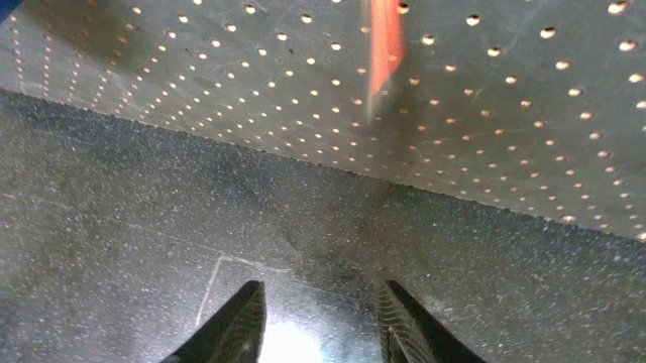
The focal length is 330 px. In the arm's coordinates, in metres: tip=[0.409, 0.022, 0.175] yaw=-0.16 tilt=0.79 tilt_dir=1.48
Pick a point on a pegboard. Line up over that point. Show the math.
Pegboard: at (506, 129)
Going straight down, the gripper lands at: (338, 284)
Offset right in the picture ≈ 0.090 m
Offset up in the picture ≈ 0.079 m
Picture right, in the arm's axes = (cos(yaw), sin(yaw)) = (cos(-0.16), sin(-0.16)) = (0.987, -0.159)
Picture up, in the arm's axes = (-sin(yaw), cos(yaw)) = (0.159, 0.987)
Move = offset right × picture right + offset up × picture up = 0.090 × (0.987, -0.159) + 0.079 × (0.159, 0.987) = (0.101, 0.064) m
Goal = tip + move = (0.409, 0.022) + (0.101, 0.064) = (0.510, 0.086) m
Length of the move = √(0.101² + 0.064²) = 0.120 m
Lined up before the move (within 0.02 m)? 0.120 ≥ 0.02, so no
